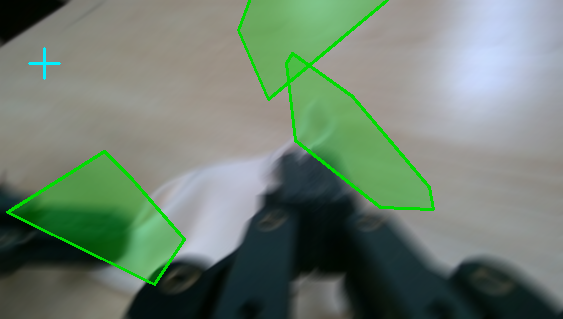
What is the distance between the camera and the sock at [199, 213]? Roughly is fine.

Roughly 16 centimetres

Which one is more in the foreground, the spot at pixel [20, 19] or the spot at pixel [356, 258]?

The spot at pixel [356, 258]

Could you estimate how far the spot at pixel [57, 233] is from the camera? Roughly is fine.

Roughly 13 centimetres

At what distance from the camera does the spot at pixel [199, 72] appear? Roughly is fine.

Roughly 25 centimetres

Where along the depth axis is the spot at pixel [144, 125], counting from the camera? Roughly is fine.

Roughly 22 centimetres

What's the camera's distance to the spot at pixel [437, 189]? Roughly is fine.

Roughly 15 centimetres

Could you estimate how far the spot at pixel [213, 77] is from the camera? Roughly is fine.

Roughly 24 centimetres

